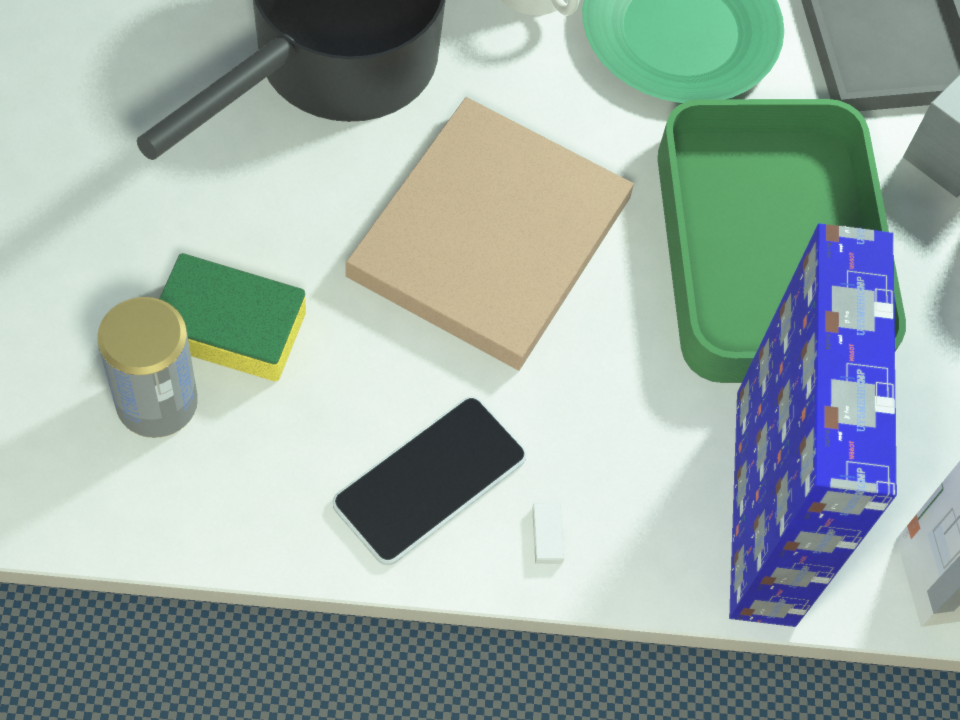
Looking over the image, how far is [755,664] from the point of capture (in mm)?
1982

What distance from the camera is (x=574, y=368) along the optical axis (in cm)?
141.8

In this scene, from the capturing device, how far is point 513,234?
1.442 metres

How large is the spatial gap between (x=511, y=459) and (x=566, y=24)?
0.452 m

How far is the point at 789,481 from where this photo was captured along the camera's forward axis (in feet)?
3.823

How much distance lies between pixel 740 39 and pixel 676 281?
280mm

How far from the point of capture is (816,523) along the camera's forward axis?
3.741ft

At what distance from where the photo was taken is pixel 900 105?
1.562 metres

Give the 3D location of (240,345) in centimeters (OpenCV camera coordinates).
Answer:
(-19.3, -1.2, 136.2)

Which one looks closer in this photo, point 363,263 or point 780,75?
point 363,263

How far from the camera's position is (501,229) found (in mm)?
1444

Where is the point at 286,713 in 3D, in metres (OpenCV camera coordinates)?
(-0.219, 0.400, 1.915)

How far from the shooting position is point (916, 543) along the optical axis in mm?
1325

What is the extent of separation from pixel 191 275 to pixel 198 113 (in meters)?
0.132

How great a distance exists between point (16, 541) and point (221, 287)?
259mm

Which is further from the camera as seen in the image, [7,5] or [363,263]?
[7,5]
